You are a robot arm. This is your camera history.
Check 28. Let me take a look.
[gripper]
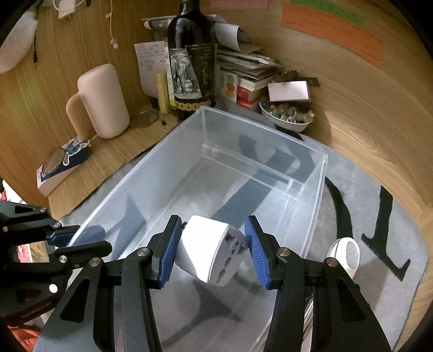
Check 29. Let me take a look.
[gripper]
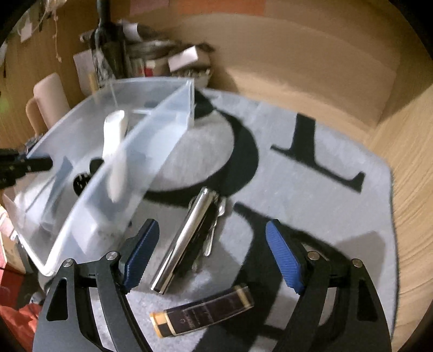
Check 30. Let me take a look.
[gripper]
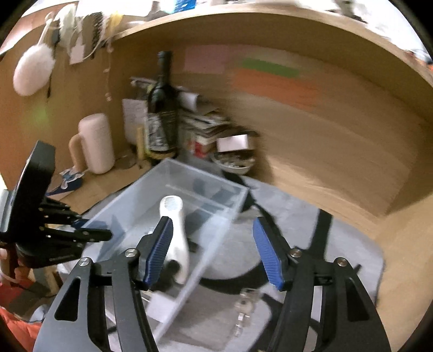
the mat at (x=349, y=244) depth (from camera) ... 25 cm.
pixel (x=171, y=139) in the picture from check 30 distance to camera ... 36 cm.
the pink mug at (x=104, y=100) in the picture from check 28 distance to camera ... 24 cm.
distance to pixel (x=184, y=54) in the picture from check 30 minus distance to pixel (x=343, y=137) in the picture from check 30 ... 12 cm.
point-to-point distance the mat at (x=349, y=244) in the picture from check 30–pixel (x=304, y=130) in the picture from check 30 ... 28 cm.
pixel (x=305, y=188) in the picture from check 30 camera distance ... 39 cm.
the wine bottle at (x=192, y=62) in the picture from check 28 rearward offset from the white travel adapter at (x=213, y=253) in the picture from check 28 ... 11 cm.
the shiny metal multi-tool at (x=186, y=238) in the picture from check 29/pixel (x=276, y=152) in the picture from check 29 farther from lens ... Pixel (x=276, y=152) in the picture from check 29.
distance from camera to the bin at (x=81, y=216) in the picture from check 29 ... 8 cm.
